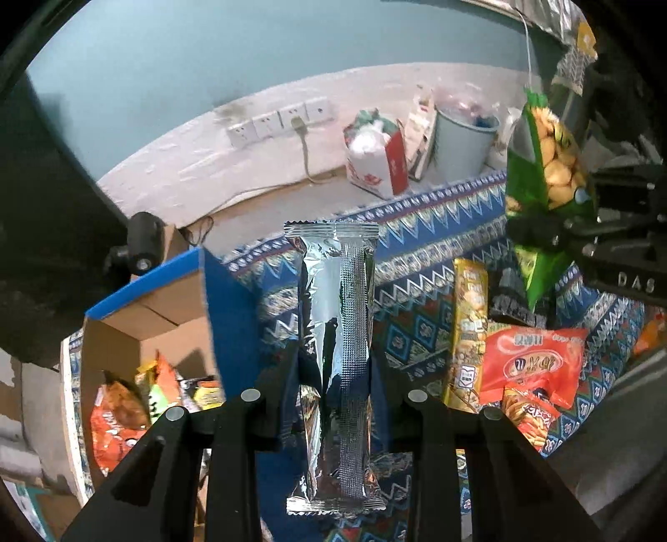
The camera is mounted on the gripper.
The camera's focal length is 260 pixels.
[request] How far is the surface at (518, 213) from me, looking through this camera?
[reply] The camera is 127 mm from the surface at (518, 213).
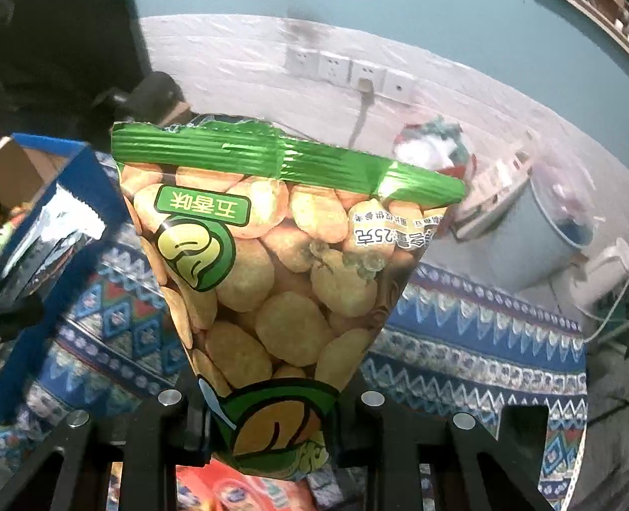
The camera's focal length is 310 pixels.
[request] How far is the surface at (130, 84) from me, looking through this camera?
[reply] The camera is 756 mm from the surface at (130, 84).
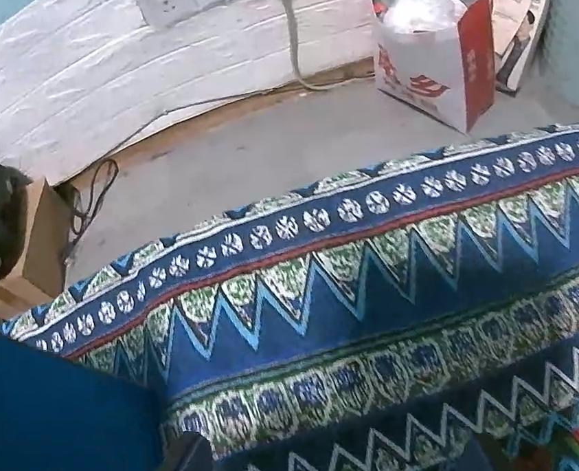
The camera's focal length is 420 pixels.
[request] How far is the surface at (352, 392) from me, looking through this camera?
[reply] The camera is 167 mm from the surface at (352, 392).
